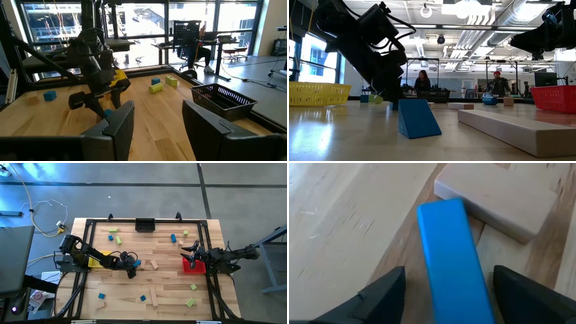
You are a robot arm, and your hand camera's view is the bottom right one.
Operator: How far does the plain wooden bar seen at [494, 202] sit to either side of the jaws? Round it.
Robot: Approximately 2 cm to the right.
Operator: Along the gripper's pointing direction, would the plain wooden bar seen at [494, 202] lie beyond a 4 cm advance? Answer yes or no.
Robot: no
